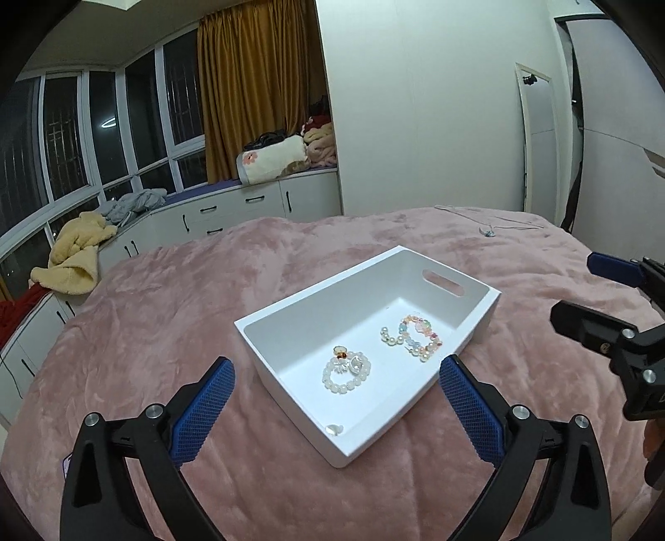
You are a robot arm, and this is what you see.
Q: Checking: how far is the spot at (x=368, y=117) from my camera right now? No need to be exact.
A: 102 centimeters.
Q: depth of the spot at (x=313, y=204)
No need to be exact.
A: 157 centimeters.
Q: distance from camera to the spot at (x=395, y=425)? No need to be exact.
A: 26 centimeters.
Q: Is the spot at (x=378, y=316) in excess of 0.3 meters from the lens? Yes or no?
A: Yes.
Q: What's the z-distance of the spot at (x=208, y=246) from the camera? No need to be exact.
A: 64 centimeters.
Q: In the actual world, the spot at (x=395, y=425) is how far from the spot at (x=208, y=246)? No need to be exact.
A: 63 centimeters.
